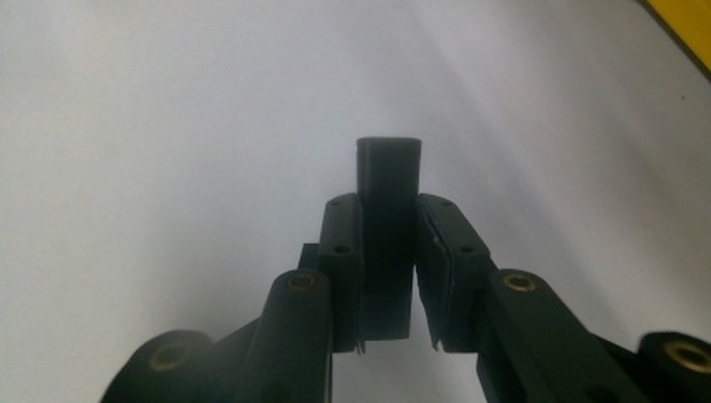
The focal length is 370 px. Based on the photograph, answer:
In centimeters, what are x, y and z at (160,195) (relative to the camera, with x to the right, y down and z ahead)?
(-9.4, -0.3, 17.5)

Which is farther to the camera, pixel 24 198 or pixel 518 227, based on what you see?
pixel 24 198

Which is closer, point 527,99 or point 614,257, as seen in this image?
point 614,257

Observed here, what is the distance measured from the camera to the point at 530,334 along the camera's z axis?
5.1 centimetres

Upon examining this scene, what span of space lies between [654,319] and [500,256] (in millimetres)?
60

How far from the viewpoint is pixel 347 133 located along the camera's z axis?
0.17 meters

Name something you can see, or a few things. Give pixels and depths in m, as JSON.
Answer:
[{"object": "small black rectangular block", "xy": [388, 188], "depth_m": 0.090}]

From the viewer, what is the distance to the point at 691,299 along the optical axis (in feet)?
0.46

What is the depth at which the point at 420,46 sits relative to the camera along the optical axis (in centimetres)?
18.5

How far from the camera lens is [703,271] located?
0.14 meters

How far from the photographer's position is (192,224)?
0.554 feet

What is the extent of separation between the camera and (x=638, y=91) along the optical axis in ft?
0.55

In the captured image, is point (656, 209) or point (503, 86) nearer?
point (656, 209)

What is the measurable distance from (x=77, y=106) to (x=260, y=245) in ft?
0.43

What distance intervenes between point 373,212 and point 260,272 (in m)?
0.09

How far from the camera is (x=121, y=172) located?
0.18 metres

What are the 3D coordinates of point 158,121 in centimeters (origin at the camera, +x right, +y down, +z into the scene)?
(-10.1, -4.1, 18.7)

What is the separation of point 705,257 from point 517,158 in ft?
0.26
